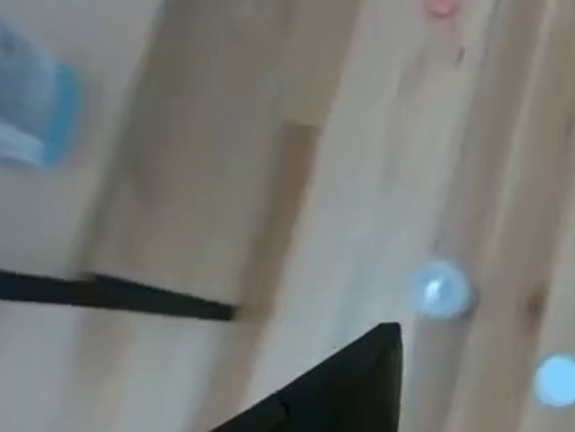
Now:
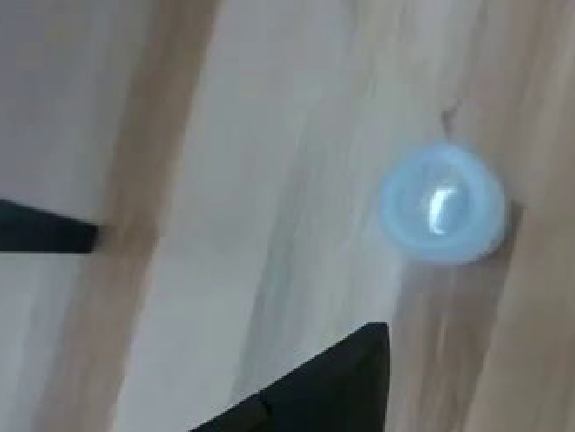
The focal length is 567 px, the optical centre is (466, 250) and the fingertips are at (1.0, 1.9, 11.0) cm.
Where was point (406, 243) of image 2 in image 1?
[420, 306]
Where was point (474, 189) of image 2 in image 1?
[452, 279]
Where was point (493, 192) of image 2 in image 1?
[463, 281]
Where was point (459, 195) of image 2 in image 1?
[445, 283]
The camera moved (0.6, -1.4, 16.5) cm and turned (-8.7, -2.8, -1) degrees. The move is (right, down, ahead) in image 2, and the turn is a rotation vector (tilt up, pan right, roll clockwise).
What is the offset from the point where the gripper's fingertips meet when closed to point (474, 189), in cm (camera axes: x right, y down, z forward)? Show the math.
Same point in image 1: (452, 279)
Lens distortion: small
With the camera's turn undone = (452, 279) rotated by (8.7, 2.8, 1) degrees = (480, 193)
Shift in x = 480 − 474 = 6 px, too small to triangulate
Depth ≈ 13.9 cm
Right of the camera = (x − centre x) × depth ÷ focal length = (474 − 466) × 13.9 ÷ 567 = 0.2 cm
Down from the camera = (y − centre y) × depth ÷ focal length = (189 − 250) × 13.9 ÷ 567 = -1.5 cm
From the fingertips = (right, down, depth) − fingertips = (0.2, -1.5, 13.9) − (1.0, 1.9, 11.0) = (-0.8, -3.4, 2.9) cm
Between the fingers? no
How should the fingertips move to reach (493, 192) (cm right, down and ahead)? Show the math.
Same point in image 1: (463, 281)
Lens distortion: small
With the camera's turn undone = (463, 281) rotated by (8.7, 2.8, 1) degrees = (491, 195)
Shift in y = 195 − 192 = 3 px, too small to triangulate
Depth ≈ 14.3 cm
Right of the camera = (x − centre x) × depth ÷ focal length = (493 − 466) × 14.3 ÷ 567 = 0.7 cm
Down from the camera = (y − centre y) × depth ÷ focal length = (192 − 250) × 14.3 ÷ 567 = -1.5 cm
From the fingertips = (right, down, depth) − fingertips = (0.7, -1.5, 14.3) − (1.0, 1.9, 11.0) = (-0.3, -3.4, 3.3) cm
Between the fingers? no
